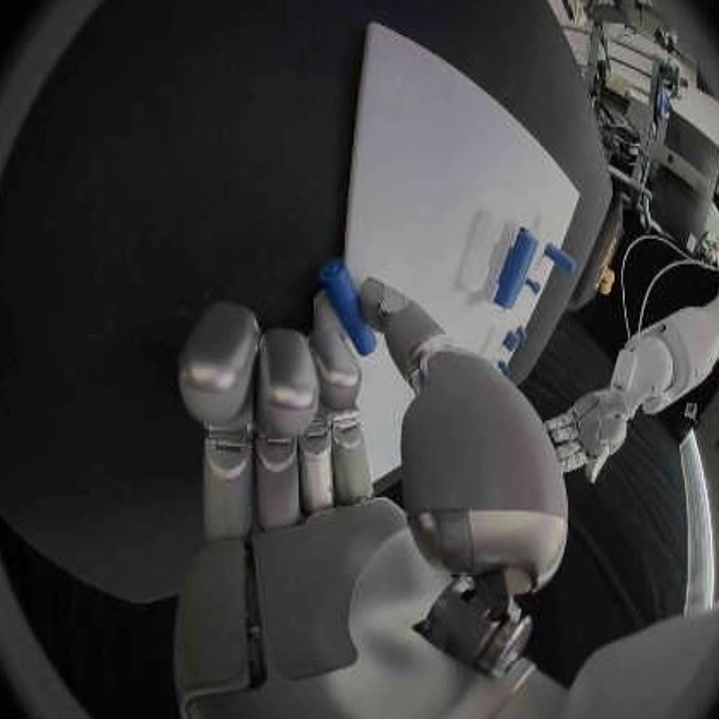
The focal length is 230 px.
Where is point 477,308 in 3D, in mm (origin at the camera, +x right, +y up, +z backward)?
(121, 43, -216)

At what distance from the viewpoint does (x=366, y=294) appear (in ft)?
0.399

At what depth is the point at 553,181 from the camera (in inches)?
6.74

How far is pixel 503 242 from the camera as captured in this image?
0.591ft

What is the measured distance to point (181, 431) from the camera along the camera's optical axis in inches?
4.70

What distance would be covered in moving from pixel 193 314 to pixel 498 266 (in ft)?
0.807

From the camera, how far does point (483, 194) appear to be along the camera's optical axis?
14.0 centimetres

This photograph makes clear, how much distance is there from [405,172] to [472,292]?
12.4 centimetres

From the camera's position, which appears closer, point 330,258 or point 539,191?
point 330,258

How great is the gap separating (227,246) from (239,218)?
0.037 ft

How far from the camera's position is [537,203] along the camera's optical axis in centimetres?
17.6

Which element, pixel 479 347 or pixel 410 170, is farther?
pixel 479 347

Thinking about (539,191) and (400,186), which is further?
(539,191)

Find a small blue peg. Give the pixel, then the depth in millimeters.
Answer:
(345,306), 122 millimeters

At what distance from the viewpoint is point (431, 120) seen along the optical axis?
9.6cm

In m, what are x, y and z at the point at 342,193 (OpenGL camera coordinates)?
(-0.009, 0.066, -0.103)

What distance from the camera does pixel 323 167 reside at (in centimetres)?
9.2
